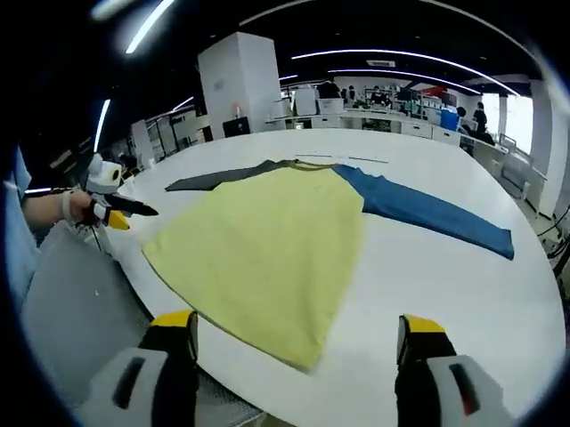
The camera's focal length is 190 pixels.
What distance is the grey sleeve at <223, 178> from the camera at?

50.7 cm

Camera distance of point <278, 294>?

18.5 cm

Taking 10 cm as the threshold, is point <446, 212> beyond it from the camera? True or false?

true

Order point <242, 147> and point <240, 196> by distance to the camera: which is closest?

point <240, 196>

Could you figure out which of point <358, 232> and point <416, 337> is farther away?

point <358, 232>

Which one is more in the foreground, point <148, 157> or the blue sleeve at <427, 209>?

the blue sleeve at <427, 209>

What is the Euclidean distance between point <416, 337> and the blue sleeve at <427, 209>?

27.8 cm

